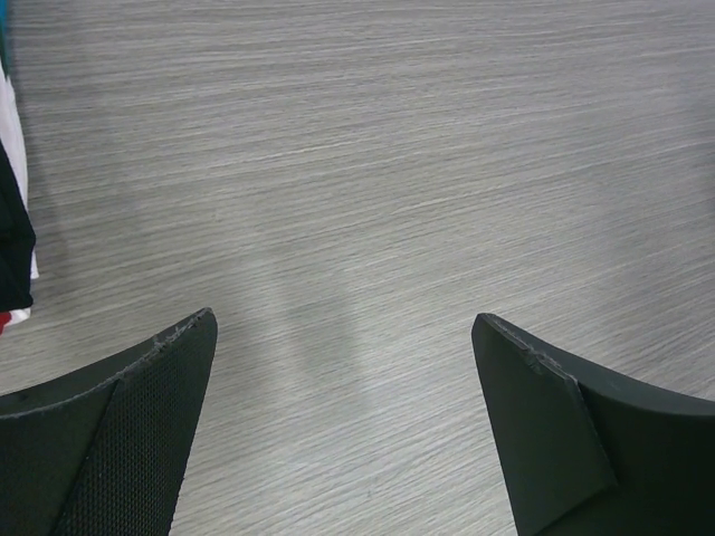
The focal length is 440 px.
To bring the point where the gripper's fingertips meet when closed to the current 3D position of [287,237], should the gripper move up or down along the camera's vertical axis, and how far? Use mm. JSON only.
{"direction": "up", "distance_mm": 38}

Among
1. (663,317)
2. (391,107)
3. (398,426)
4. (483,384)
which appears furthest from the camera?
(663,317)

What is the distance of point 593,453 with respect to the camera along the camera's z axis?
3.06 inches

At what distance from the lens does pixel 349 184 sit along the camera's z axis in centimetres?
28.5

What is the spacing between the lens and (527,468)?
10.6cm

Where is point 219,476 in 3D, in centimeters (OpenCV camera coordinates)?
(-7.5, 11.1, 23.4)

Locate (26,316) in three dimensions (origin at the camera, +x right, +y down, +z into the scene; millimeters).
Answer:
(-165, 23, 215)

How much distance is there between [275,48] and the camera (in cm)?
28.4

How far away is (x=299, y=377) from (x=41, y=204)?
0.17m

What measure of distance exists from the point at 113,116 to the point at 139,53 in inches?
1.72

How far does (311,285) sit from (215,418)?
9.2cm

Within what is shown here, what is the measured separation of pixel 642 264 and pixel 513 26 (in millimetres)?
219

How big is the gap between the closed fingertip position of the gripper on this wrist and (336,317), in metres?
0.12

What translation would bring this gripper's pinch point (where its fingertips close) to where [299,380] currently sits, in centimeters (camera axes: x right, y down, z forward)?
(-3.1, 4.6, 10.6)

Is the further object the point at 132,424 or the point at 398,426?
the point at 398,426

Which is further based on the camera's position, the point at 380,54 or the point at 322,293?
the point at 380,54

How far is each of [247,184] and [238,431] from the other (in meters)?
0.14

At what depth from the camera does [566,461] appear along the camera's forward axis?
8.7 centimetres

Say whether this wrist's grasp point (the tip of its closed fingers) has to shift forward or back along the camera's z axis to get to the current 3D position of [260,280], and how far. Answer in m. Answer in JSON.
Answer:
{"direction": "forward", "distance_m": 0.108}

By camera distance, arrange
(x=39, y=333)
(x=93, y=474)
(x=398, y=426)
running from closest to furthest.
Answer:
(x=93, y=474), (x=39, y=333), (x=398, y=426)

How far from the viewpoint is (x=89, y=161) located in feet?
0.79

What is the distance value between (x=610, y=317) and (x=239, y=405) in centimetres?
27.7

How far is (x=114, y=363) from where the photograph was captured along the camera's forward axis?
9.8 centimetres

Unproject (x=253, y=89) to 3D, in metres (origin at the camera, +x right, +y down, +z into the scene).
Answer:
(-0.067, -0.114, 0.275)

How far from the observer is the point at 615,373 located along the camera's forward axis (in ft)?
0.30

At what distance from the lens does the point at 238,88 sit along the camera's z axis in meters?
0.27

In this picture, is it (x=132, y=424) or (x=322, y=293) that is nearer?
(x=132, y=424)
